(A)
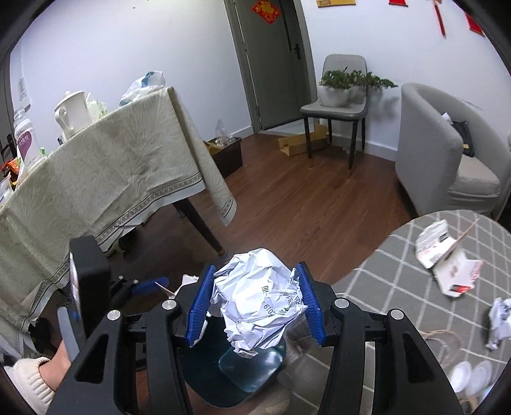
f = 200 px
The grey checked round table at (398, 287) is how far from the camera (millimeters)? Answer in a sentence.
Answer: It's 145 millimetres away.
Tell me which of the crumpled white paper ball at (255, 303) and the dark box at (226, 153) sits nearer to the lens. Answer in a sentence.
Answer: Pretty sure it's the crumpled white paper ball.
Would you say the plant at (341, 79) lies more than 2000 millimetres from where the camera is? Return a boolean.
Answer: false
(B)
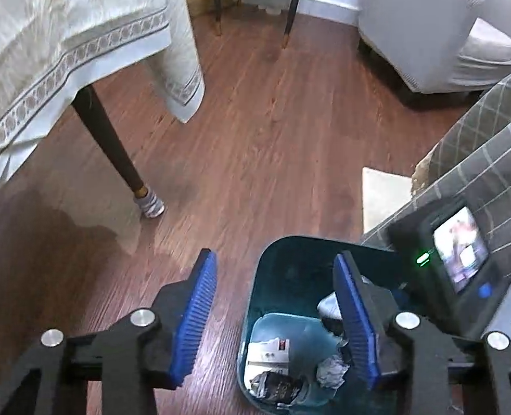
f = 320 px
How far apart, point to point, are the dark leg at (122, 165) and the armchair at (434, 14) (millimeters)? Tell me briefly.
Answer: About 1004 millimetres apart.
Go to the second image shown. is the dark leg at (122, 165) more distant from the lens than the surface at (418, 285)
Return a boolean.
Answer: true
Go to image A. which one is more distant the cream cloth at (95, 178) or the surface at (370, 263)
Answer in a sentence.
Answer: The farther one is the cream cloth at (95, 178).
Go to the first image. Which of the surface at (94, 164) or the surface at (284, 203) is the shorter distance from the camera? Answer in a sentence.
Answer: I'd say the surface at (94, 164).
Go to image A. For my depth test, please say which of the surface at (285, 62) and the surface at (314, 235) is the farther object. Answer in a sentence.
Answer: The surface at (285, 62) is more distant.
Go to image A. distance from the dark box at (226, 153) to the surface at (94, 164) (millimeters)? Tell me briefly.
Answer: About 1146 millimetres.
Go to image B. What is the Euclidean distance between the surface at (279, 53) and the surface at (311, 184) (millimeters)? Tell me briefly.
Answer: 690 millimetres or so.
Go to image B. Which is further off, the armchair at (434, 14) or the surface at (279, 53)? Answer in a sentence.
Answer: The surface at (279, 53) sits farther back.
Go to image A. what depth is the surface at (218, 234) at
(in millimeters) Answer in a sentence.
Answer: I'd say 1029 millimetres.
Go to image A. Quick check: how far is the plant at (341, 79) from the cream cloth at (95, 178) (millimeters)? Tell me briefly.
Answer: Straight line: 1233 millimetres.
